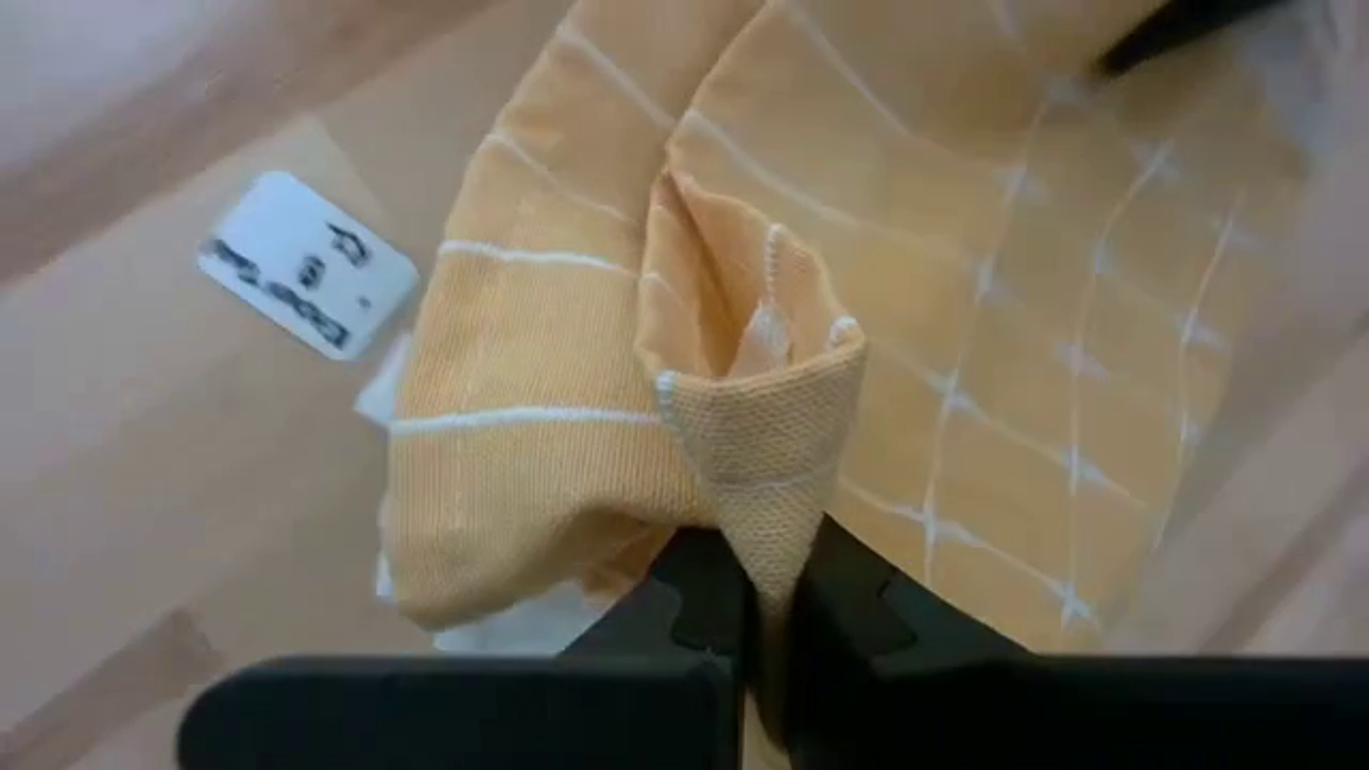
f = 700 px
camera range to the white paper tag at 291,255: 19 centimetres.
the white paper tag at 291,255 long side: 5 centimetres.
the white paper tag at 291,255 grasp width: 4 centimetres.
